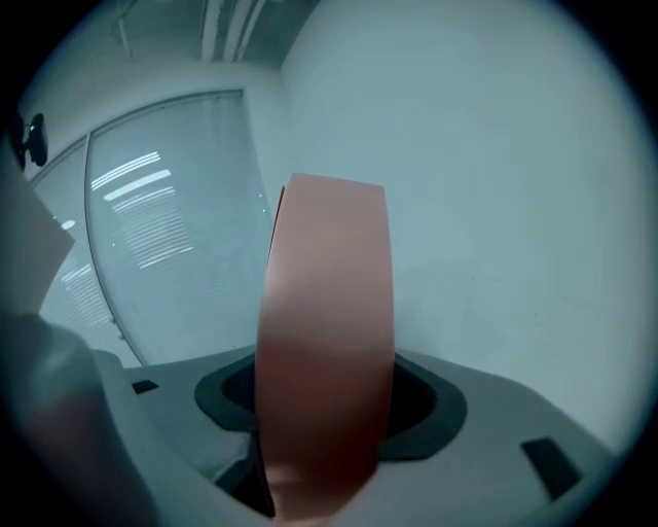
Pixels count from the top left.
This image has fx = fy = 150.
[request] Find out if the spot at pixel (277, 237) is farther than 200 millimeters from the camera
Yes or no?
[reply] No
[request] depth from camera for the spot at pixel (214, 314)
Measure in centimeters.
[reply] 77.3 centimeters
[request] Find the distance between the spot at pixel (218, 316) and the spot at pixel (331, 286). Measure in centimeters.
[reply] 101.6 centimeters
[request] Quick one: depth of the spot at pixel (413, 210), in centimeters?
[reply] 44.7 centimeters
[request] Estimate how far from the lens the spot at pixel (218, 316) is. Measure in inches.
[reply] 30.9 inches
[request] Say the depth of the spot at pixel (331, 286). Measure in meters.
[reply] 0.078 meters
